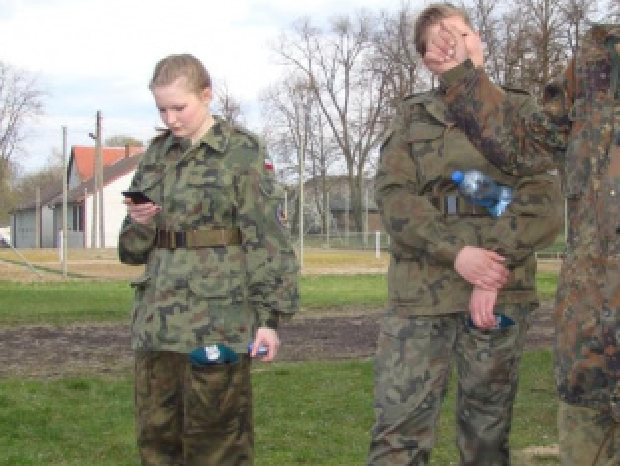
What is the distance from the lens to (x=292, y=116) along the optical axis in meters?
65.9

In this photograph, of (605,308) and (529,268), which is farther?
(529,268)

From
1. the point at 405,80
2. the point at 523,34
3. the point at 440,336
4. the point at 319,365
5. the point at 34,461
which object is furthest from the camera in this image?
the point at 405,80

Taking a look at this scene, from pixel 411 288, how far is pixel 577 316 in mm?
772

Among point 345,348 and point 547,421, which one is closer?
point 547,421

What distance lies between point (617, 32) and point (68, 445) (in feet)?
14.5

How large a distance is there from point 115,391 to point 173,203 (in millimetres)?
4347

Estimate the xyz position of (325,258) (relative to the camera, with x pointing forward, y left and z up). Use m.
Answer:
(36.23, -0.60, -0.95)

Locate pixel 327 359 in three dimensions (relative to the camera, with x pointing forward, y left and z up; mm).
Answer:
(9862, -184, -1272)

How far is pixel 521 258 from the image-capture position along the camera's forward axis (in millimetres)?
3525

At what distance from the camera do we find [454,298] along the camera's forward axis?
3.46m

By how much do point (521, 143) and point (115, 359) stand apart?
717 centimetres

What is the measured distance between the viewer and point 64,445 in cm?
614

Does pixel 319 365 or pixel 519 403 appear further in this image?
pixel 319 365

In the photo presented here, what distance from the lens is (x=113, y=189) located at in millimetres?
69387

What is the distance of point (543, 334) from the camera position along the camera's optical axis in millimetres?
11666

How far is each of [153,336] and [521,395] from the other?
15.2 ft

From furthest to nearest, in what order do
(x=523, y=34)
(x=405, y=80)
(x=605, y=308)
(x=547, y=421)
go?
(x=405, y=80)
(x=523, y=34)
(x=547, y=421)
(x=605, y=308)

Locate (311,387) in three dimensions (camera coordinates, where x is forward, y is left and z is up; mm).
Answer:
(8174, -21, -1283)

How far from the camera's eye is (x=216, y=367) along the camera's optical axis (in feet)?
12.0

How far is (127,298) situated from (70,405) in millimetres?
9852

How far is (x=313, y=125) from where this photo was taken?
217ft

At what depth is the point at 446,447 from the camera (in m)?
5.97
